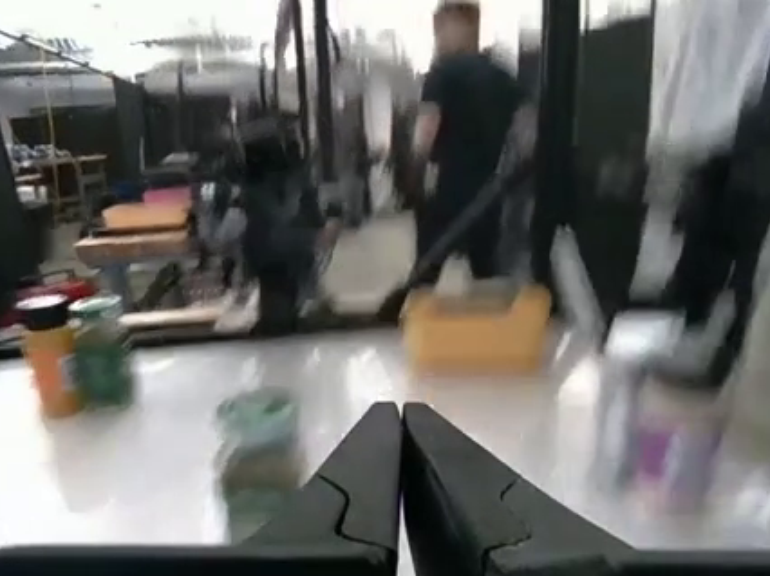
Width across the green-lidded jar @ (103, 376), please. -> 4.9 centimetres
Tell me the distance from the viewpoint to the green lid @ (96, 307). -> 55.7 centimetres
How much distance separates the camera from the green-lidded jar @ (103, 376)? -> 56.7 centimetres
